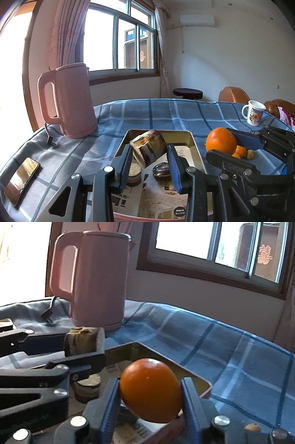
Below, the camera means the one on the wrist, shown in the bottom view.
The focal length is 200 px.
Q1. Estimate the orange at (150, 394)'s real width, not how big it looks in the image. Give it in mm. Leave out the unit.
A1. 34

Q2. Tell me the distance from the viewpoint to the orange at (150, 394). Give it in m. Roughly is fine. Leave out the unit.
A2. 0.10

